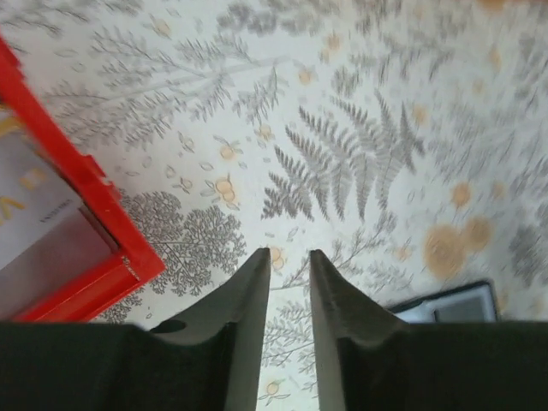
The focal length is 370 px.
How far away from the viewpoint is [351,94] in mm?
295

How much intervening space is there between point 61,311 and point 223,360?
0.525ft

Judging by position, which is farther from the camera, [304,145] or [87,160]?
[304,145]

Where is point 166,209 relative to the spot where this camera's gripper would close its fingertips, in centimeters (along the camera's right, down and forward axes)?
(-7.7, -1.8, 9.8)

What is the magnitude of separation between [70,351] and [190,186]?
225 mm

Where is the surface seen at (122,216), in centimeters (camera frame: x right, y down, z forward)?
(-7.0, 0.5, 17.4)

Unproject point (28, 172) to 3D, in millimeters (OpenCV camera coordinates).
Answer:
(-134, -18, 209)

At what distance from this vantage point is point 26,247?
0.676 ft

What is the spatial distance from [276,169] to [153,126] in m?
0.089

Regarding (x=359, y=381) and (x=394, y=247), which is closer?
(x=359, y=381)

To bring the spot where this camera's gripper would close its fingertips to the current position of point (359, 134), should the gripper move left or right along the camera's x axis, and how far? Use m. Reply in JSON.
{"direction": "right", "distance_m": 0.062}

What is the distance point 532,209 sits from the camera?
13.51 inches

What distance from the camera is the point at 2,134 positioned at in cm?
20.8

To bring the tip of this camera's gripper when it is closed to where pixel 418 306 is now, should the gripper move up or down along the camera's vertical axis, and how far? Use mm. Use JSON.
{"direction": "down", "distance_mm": 61}

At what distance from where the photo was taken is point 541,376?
2.9 cm

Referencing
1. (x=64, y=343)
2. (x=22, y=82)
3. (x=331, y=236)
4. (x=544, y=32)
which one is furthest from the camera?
(x=544, y=32)

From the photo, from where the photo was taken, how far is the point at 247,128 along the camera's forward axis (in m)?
0.268

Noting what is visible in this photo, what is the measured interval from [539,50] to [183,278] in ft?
1.359

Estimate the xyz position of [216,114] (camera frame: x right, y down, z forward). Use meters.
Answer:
(-0.040, -0.064, 0.262)

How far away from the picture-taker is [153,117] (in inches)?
9.84

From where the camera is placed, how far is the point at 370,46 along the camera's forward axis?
30.5cm

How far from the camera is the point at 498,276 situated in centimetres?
32.4

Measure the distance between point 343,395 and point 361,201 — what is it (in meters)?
0.234

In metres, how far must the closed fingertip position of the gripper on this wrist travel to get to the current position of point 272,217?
0.119

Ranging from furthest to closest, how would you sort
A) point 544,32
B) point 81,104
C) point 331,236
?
1. point 544,32
2. point 331,236
3. point 81,104

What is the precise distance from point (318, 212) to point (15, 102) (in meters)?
0.191

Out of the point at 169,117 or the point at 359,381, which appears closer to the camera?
the point at 359,381
